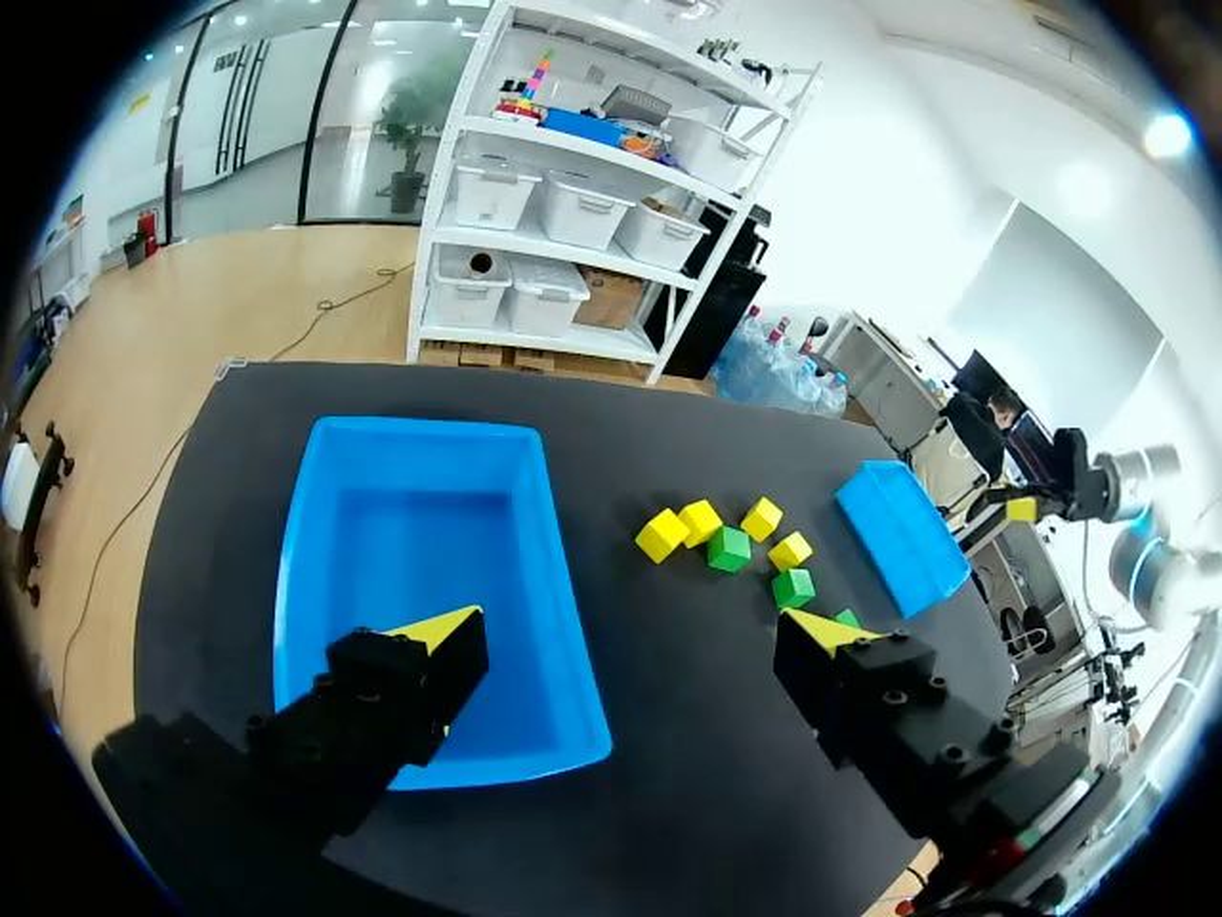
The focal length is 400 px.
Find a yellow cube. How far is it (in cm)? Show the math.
Location: (663, 533)
Opposite edges: (645, 552), (679, 518)
Size in the image = sqrt((679 - 645)^2 + (552 - 518)^2) = 48 px
Actual size: about 4.1 cm
Depth = focal length * actual size / size in the image = 400 * 4.1 / 48 = 34.2 cm
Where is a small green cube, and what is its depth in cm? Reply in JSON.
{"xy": [728, 545], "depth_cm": 35.5}
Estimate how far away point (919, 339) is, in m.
2.686
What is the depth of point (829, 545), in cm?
46.3
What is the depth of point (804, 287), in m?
2.150
